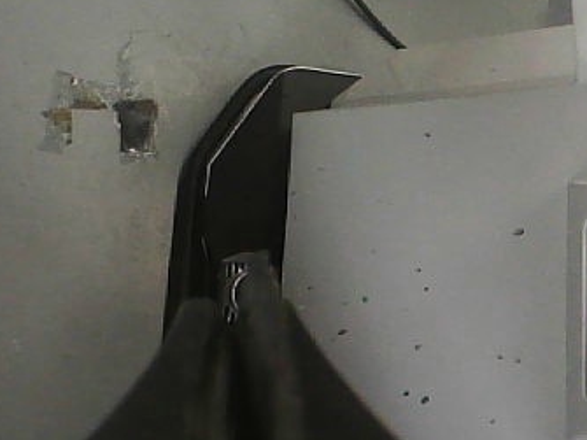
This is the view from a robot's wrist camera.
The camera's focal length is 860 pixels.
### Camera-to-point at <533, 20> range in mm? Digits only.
1230

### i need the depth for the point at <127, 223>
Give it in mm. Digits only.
1032

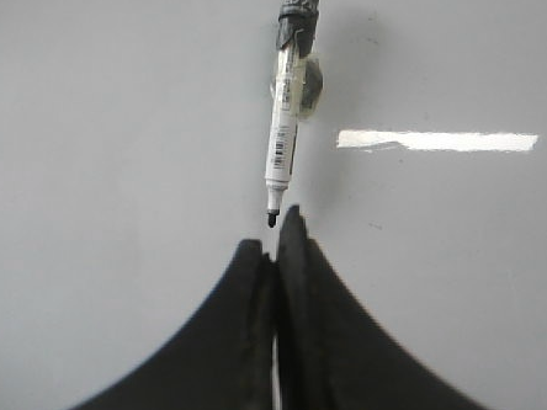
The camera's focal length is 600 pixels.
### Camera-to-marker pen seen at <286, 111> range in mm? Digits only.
284

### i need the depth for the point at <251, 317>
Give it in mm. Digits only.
97

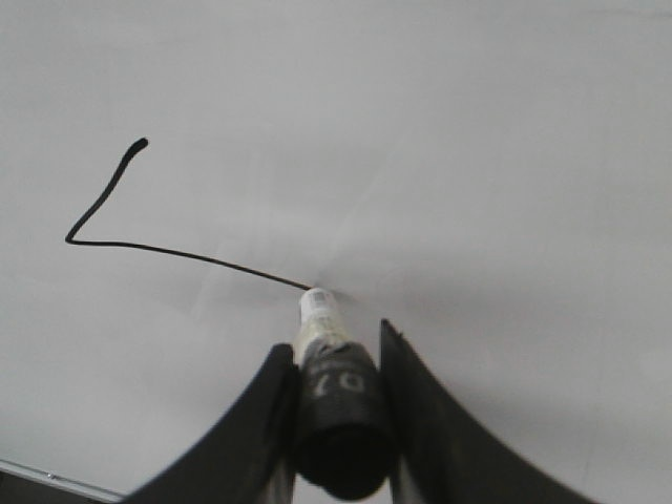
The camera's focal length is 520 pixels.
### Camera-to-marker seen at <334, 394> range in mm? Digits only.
101

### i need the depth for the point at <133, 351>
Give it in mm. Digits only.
303

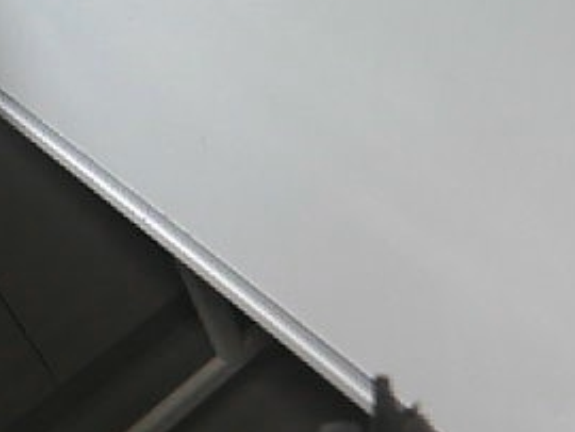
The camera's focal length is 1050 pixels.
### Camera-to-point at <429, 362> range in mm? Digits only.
489

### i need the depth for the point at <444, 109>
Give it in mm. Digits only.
455

